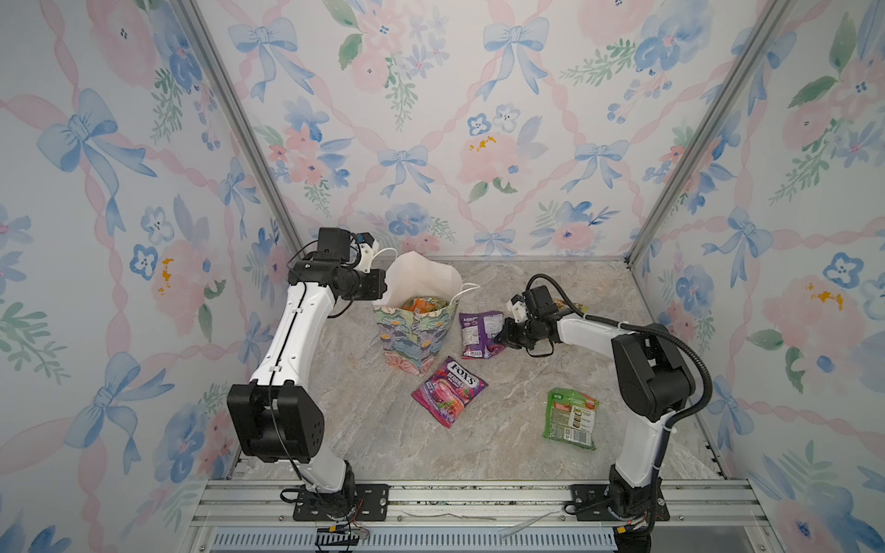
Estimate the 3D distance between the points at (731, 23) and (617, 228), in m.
0.560
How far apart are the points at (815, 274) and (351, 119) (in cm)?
105.8
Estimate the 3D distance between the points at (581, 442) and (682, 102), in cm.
87.5
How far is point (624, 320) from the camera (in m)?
1.066
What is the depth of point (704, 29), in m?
0.748
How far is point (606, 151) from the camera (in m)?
0.969
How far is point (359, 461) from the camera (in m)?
0.814
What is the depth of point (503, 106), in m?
0.878
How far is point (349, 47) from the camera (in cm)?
77.5
